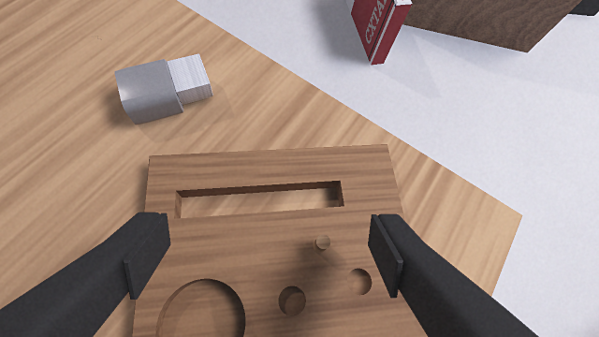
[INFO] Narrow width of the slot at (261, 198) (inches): 0.5 inches
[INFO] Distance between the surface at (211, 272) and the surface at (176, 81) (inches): 3.7 inches
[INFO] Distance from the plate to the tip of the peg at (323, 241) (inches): 0.5 inches
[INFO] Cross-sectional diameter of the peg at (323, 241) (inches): 0.2 inches
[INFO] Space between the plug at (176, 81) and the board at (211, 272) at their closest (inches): 0.9 inches
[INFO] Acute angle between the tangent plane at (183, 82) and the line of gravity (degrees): 90 degrees
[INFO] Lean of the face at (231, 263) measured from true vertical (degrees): 90 degrees
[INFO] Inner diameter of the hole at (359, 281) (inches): 0.4 inches
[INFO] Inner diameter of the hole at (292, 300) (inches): 0.4 inches
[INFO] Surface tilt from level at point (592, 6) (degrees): 90 degrees
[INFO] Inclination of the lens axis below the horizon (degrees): 66 degrees
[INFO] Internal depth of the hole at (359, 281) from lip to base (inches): 0.2 inches
